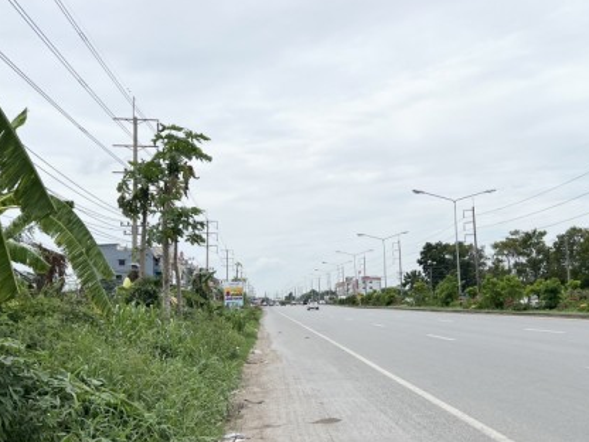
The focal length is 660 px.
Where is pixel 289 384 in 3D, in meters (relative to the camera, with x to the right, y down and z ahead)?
(-0.09, 2.98, 11.93)

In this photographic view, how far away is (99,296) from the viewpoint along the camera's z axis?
8.40 m

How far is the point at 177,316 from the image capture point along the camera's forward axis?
16836 mm

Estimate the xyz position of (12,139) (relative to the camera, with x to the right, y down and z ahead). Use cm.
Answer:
(-208, -60, 492)

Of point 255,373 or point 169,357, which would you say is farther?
point 255,373

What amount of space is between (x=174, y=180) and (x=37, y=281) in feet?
12.6

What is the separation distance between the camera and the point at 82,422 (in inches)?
237

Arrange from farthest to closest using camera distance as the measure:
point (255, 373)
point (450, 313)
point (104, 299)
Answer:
point (450, 313)
point (255, 373)
point (104, 299)

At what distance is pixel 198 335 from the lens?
1427 cm

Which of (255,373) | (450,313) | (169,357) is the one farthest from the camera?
(450,313)

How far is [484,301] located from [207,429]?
41.4 metres

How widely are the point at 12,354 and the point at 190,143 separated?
32.4 feet

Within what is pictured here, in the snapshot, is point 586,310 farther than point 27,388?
Yes

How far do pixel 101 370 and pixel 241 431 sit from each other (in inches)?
72.4

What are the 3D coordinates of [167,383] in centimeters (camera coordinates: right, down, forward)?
(-157, 201, 817)

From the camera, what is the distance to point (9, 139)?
4.90m

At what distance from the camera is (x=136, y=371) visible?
791cm

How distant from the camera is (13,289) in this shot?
18.0 ft

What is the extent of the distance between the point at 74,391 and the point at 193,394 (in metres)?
2.52

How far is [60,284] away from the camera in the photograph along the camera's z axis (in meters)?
13.7

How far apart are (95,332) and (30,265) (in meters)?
1.61

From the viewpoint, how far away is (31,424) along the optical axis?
5099 mm

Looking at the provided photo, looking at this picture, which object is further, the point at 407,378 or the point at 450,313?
the point at 450,313
